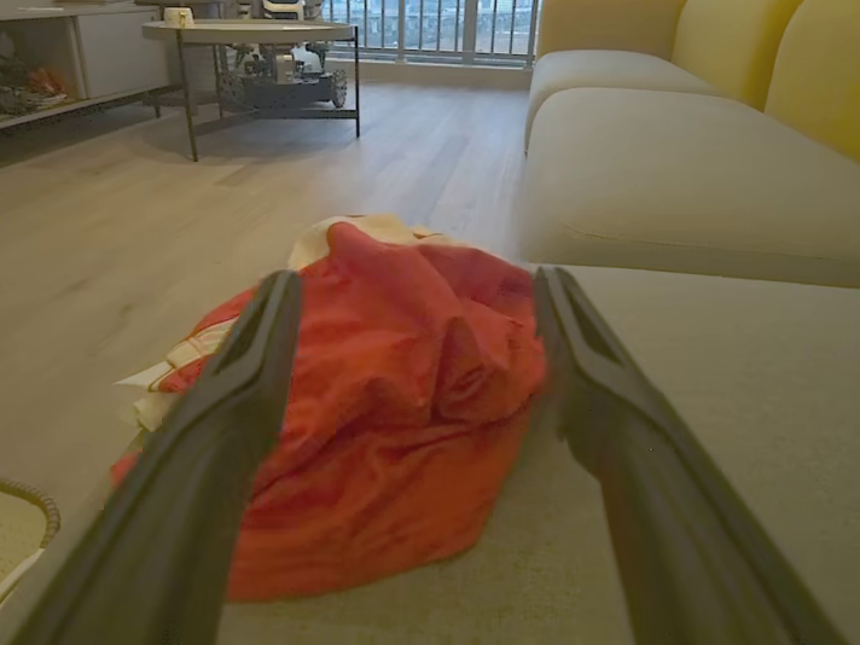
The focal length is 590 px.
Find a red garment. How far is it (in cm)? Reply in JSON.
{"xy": [420, 365], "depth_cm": 26.2}
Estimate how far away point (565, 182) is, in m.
0.88
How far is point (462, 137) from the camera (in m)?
2.61
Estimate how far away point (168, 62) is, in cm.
290.0
